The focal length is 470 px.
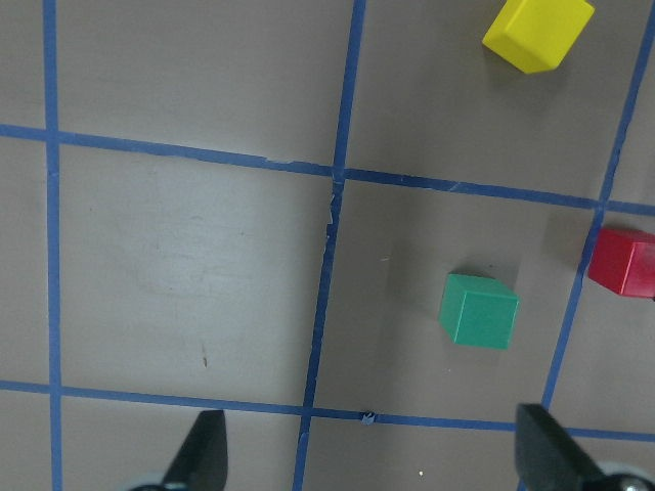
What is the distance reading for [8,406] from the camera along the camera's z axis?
1.494 ft

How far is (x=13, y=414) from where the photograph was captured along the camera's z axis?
458 millimetres

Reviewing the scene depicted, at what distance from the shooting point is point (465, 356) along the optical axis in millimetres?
466

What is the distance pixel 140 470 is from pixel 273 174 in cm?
33.1

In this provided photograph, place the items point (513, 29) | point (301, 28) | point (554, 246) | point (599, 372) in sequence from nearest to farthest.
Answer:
point (513, 29), point (301, 28), point (554, 246), point (599, 372)

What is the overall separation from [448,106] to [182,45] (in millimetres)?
224

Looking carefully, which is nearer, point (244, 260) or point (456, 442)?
point (244, 260)

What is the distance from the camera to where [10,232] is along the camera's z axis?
41.2 cm

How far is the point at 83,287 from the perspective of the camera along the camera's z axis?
0.43m

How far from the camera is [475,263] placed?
44.1 centimetres

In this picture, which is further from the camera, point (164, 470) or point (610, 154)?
point (164, 470)

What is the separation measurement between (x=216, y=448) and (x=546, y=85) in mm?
395

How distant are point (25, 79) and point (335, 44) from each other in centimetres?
25.2

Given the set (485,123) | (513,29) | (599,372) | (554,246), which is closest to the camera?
(513,29)

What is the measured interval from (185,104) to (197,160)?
4.6cm

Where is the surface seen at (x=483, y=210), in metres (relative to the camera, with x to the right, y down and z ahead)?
(0.138, -0.034, 0.428)

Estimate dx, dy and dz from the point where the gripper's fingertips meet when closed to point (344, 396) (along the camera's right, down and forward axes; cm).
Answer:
(0.2, 9.0, 31.1)

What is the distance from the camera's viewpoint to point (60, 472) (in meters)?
0.48

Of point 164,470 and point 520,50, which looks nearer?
point 520,50

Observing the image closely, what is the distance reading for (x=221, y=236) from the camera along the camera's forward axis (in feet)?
1.39

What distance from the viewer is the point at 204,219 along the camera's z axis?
0.42m

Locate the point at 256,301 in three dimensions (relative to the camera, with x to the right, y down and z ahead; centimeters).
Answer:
(-6.8, 5.0, 44.0)

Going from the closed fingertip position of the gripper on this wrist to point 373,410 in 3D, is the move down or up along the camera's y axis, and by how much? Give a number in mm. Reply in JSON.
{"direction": "down", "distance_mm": 107}

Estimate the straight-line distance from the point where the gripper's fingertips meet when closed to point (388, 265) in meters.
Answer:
0.28

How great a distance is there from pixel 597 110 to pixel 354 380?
32.9 centimetres

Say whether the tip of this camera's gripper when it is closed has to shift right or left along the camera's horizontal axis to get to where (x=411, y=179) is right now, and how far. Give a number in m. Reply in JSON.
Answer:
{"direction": "right", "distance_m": 0.059}

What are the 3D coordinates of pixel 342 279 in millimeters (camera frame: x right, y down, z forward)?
(11, 30, 439)
